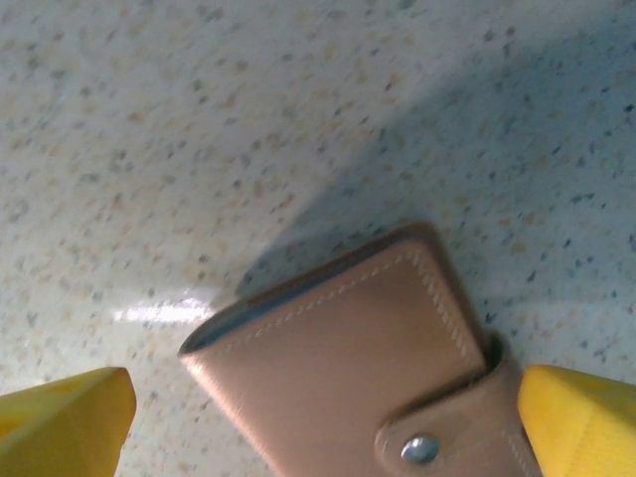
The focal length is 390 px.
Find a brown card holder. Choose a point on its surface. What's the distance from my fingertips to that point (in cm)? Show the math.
Where the fingertips would meet: pixel (325, 387), depth ~ 9.3 cm
Brown card holder: pixel (359, 370), depth ~ 10.1 cm
Forward = object depth - fingertip depth = 10.1 - 9.3 = 0.8 cm
Right of the fingertips ~ 0.9 cm
Down from the fingertips ~ -0.2 cm
Straight-line distance = sqrt(forward**2 + right**2 + down**2) = sqrt(0.8**2 + 0.9**2 + (-0.2)**2) = 1.2 cm
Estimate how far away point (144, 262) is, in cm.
11.6
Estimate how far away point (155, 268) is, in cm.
11.7
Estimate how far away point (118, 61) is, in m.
0.097
